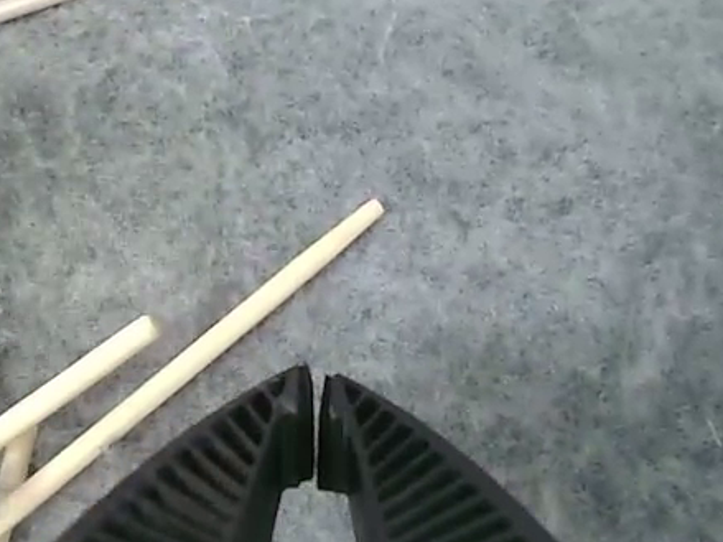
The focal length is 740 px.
> Give me the depth of the long chopstick located at (242, 315). Answer in a sentence.
The image puts the long chopstick located at (242, 315) at a depth of 16.8 cm.
> Which one is farther, camera-wise: pixel (713, 389) or pixel (606, 79)? Answer in a sentence.
Of pixel (713, 389) and pixel (606, 79), the more distant from the viewpoint is pixel (606, 79).
> camera to pixel (396, 415) distance pls
Answer in a sentence.
The camera's distance to pixel (396, 415) comes out to 11.8 cm.
> Range to pixel (616, 460)? Answer in a sentence.
The camera's distance to pixel (616, 460) comes out to 14.7 cm.
